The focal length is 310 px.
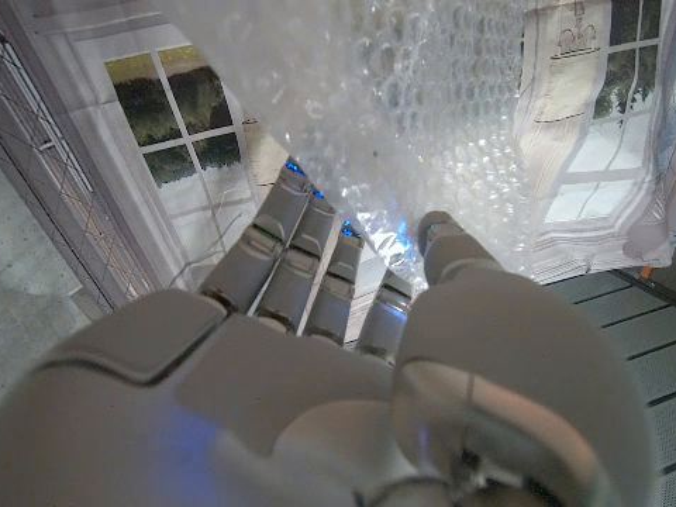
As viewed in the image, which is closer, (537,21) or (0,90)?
(0,90)

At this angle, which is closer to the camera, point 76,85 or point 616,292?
point 76,85

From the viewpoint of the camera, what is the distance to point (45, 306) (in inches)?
26.02

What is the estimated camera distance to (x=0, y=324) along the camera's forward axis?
0.550 meters

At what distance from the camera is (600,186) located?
75.8 cm

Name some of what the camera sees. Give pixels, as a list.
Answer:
- sheet (441, 128)

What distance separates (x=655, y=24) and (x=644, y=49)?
0.160 feet

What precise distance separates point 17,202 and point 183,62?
0.470 meters

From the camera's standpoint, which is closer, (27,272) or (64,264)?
(27,272)

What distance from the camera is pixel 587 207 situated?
31.56 inches

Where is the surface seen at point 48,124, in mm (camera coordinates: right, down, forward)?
(-455, -186, 492)

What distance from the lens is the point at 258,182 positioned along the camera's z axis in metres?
0.602

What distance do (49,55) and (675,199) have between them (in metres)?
1.336

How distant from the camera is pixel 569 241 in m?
0.864

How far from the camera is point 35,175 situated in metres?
0.512

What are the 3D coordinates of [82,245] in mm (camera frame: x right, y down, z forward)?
(-479, -13, 580)

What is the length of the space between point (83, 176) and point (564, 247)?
1.118 metres

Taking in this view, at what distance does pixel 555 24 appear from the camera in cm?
56.3
